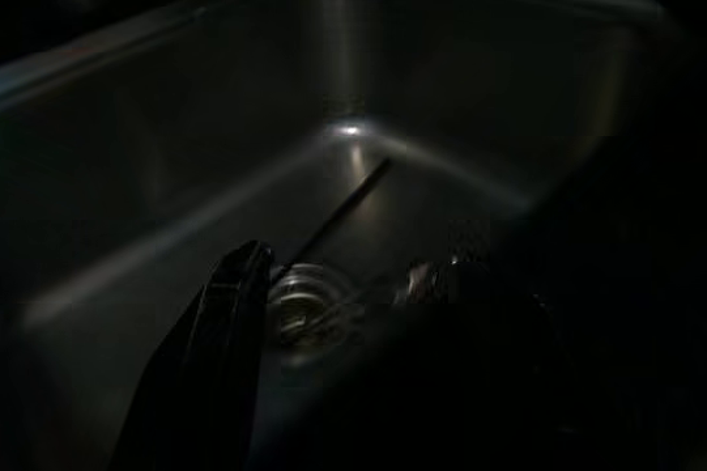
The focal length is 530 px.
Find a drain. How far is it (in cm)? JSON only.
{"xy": [315, 310], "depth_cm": 47.4}
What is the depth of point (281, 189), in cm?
56.4
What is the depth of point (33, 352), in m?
0.430
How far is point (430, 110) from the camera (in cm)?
56.0
